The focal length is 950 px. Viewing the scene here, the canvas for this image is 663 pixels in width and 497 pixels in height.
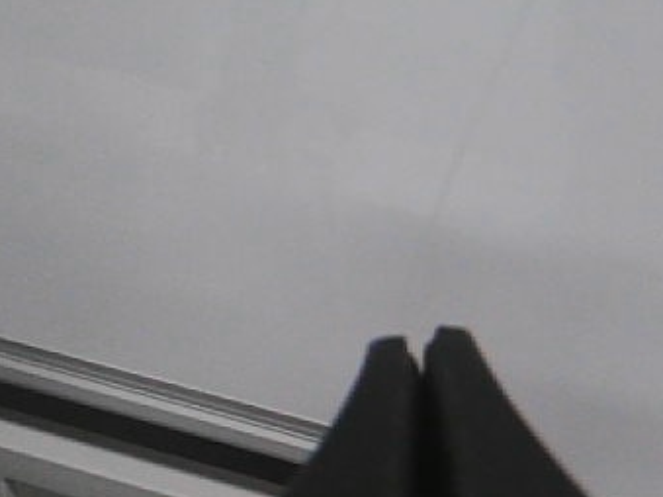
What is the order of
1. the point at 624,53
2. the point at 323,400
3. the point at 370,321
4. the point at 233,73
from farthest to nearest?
the point at 323,400
the point at 370,321
the point at 233,73
the point at 624,53

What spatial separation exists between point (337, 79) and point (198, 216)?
0.251 feet

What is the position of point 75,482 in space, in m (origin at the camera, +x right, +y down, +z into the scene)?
(-0.105, 0.096, 0.427)

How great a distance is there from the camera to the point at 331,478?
0.276 ft

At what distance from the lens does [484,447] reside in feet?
0.287

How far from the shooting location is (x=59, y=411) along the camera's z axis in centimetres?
42.4

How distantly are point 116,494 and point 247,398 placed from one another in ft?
0.281

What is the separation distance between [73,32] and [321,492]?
0.269m

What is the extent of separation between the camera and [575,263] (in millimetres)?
301

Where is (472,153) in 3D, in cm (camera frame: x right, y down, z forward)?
(4.4, -2.9, 29.5)

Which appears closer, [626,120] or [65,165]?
[626,120]

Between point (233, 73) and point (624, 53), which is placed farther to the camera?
point (233, 73)

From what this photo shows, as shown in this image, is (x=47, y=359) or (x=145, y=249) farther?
(x=47, y=359)

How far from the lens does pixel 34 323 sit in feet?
1.293

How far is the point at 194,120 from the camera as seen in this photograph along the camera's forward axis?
1.057 feet

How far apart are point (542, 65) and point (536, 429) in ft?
0.434

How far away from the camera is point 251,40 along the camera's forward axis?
0.301 m

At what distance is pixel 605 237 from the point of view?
0.293m

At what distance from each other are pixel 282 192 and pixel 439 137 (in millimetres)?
59

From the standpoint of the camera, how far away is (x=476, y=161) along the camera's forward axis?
29.5 cm

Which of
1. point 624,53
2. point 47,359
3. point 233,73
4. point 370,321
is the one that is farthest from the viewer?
point 47,359

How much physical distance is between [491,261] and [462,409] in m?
0.220

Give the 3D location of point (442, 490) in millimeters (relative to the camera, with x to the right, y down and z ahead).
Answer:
(10, 22, 89)
